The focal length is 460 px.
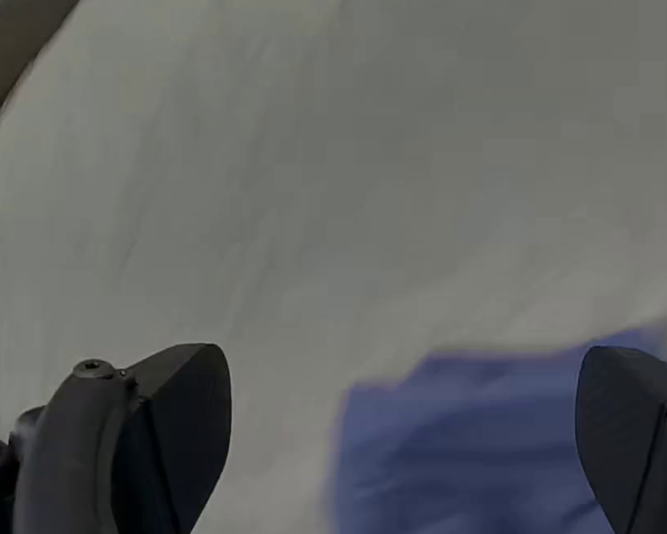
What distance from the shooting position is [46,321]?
388 mm

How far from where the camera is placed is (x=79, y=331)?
0.37 metres

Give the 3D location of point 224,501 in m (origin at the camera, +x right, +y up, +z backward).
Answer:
(-0.078, -0.165, -0.301)

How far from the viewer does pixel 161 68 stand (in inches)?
18.41

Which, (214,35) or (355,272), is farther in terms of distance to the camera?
(214,35)

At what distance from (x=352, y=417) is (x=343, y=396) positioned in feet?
0.05

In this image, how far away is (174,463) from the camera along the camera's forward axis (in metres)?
0.09

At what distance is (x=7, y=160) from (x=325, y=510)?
0.52 metres

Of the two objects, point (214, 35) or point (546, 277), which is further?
point (214, 35)

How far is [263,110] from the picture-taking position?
0.41 metres

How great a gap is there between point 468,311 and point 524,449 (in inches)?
3.89

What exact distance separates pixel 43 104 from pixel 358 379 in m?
0.52

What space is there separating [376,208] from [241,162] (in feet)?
0.42

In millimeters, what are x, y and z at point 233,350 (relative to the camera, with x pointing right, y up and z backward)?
(-72, -62, -336)

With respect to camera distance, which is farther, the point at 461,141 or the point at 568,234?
the point at 461,141

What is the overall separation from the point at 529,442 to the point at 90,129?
50.3 cm

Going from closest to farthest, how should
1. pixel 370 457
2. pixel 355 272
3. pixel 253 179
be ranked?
pixel 370 457 < pixel 355 272 < pixel 253 179

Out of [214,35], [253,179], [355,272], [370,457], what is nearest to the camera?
[370,457]

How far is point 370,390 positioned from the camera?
11.93 inches

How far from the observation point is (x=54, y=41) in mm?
571

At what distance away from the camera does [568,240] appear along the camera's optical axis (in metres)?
0.30

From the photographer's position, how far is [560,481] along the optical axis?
25.0 centimetres

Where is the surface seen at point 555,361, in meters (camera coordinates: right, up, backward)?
(0.139, -0.067, -0.276)
